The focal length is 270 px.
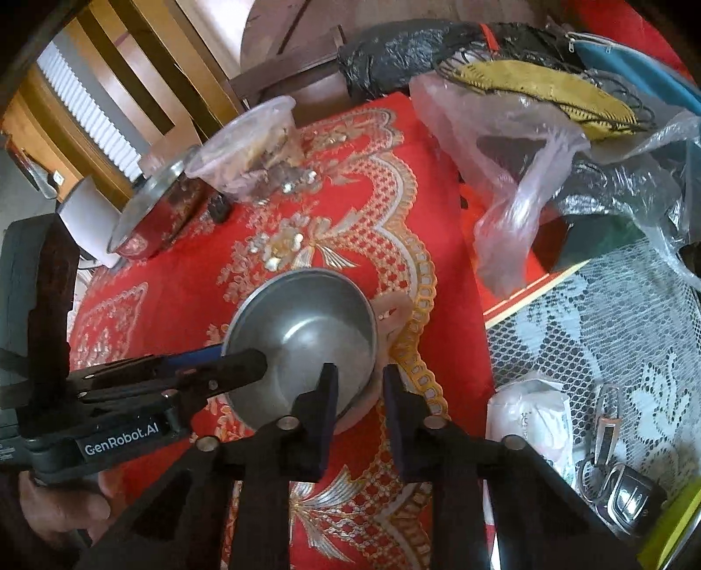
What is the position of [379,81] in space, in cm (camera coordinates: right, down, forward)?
(4.3, -42.2, 39.1)

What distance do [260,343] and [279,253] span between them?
10.8 cm

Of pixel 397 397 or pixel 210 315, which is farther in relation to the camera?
pixel 210 315

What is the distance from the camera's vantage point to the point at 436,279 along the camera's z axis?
0.606ft

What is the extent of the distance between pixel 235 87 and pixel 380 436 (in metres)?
0.931

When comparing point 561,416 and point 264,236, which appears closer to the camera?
point 561,416

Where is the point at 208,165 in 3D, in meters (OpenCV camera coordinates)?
(-0.166, -0.151, 0.240)

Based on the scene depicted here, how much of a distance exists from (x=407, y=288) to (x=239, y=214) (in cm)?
25.7

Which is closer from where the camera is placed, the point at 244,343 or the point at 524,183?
the point at 524,183

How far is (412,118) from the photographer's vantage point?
0.307m

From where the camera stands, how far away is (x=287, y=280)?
0.171 m

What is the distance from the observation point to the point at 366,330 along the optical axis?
6.43 inches

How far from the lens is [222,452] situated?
64mm

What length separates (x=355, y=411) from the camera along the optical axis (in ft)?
0.426

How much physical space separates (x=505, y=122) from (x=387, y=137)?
0.244m

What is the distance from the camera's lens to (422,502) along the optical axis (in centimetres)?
12.0

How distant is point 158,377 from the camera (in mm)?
130

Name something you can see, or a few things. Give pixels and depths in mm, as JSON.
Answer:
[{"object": "pale plastic dish", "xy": [392, 314], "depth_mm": 184}]
